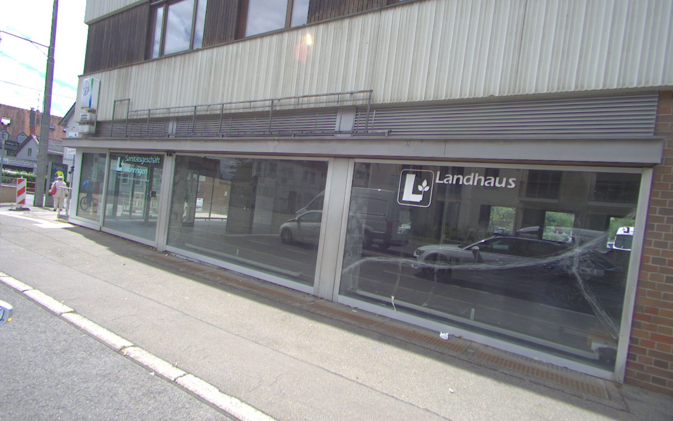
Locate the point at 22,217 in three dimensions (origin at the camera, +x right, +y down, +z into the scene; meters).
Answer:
(-10.72, -0.09, 11.75)

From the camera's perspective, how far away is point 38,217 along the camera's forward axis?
12.2m

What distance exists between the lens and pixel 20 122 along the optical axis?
205ft

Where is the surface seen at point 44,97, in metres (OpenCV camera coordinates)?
(-16.35, -6.54, 19.26)

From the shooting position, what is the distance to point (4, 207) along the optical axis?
16436mm

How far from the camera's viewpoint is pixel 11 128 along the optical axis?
60.6 metres

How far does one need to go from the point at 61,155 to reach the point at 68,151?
150cm

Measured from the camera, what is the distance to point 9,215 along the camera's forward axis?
40.4ft

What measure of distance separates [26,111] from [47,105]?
62.9 metres

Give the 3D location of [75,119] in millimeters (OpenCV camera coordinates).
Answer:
(-31555, -11679, 41626)

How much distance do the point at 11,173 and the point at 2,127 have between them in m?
38.5

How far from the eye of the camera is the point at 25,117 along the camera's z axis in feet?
209

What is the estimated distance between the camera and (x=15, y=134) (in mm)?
60365

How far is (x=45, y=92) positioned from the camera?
19.2 m

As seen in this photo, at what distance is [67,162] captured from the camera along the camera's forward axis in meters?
42.1
